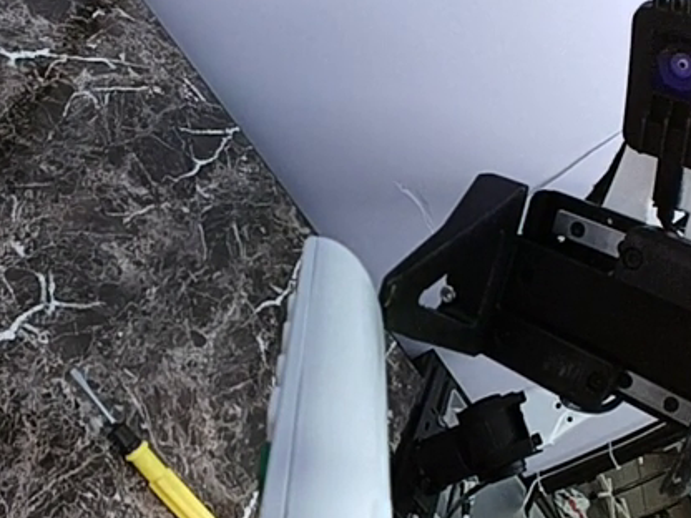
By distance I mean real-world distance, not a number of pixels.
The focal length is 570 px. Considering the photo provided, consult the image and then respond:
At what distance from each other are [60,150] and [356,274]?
0.40 m

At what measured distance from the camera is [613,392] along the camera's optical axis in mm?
189

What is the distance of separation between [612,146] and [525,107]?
11.9 cm

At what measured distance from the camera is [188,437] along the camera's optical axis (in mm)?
403

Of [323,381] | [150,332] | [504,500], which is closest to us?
[323,381]

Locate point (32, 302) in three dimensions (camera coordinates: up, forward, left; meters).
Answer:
(-0.030, 0.352, 0.216)

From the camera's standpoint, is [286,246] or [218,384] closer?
[218,384]

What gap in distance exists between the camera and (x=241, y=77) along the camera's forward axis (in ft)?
2.49

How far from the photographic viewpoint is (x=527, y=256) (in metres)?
0.20

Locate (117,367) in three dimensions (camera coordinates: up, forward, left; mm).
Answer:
(-79, 384, 165)

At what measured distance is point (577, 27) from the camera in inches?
24.02

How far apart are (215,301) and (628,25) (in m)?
0.56

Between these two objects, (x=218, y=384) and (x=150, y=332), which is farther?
(x=218, y=384)

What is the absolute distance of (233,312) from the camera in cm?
52.0

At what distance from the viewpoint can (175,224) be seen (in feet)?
1.69

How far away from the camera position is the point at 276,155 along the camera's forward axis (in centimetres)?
78.4

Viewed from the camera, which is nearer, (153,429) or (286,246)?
(153,429)

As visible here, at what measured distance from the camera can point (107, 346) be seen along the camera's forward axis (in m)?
0.39

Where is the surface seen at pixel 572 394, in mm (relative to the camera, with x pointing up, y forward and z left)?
(-48, 189, -81)

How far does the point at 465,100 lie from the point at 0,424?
609 millimetres

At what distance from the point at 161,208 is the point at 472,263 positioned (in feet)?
1.26

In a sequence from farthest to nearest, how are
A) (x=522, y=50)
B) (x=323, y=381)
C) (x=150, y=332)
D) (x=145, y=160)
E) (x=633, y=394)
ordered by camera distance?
(x=522, y=50), (x=145, y=160), (x=150, y=332), (x=633, y=394), (x=323, y=381)

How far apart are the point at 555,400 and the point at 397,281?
44.9 centimetres
